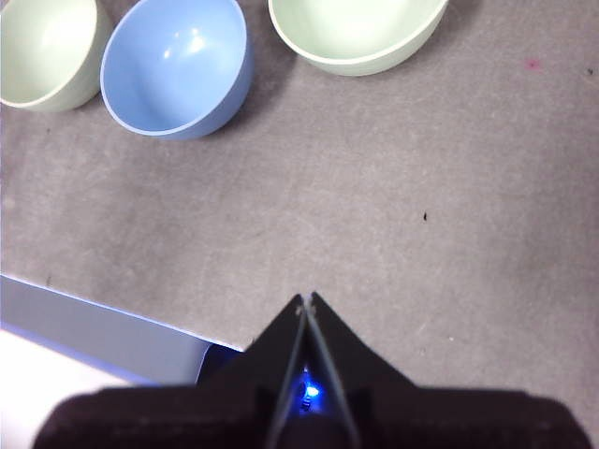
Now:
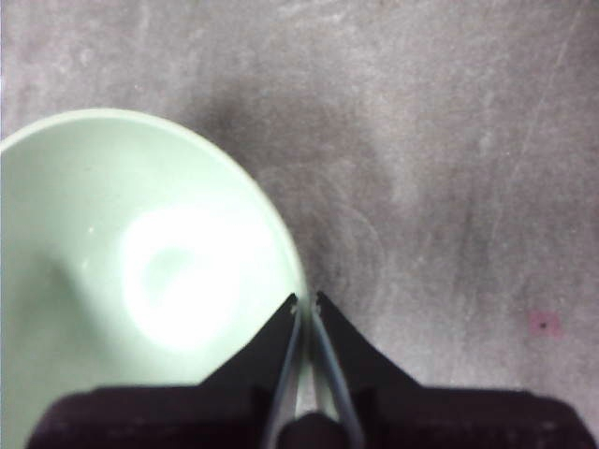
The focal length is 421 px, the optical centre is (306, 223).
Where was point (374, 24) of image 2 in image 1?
out of view
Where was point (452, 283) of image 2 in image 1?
[491, 44]
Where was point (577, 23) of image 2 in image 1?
out of view
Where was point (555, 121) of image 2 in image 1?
out of view
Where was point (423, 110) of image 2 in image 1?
out of view
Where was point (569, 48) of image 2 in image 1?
out of view
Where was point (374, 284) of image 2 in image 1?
[449, 41]
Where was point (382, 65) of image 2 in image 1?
out of view
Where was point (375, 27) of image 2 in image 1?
out of view
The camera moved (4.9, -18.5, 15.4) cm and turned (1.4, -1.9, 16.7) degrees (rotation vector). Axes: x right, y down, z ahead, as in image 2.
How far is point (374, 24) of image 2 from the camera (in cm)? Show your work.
In image 1: out of view, so can't triangulate
Depth ≈ 18.6 cm
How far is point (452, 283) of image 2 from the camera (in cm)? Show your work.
In image 1: (491, 44)
Lens distortion: small
Corrected for the turn = (491, 44) rotated by (-1.4, 1.9, -16.7) degrees = (447, 6)
Shift in y = 6 - 283 = -277 px
Pixels from centre = 6 - 223 = -217 px
Depth = (focal length · move down - pixels from centre · move ahead) / shift = (421 · (-18.5) - (-217) · 15.4) / (-277) = (-7788.5 - (-3341.8)) / (-277) = -4446.7 / (-277) = 16.1 cm
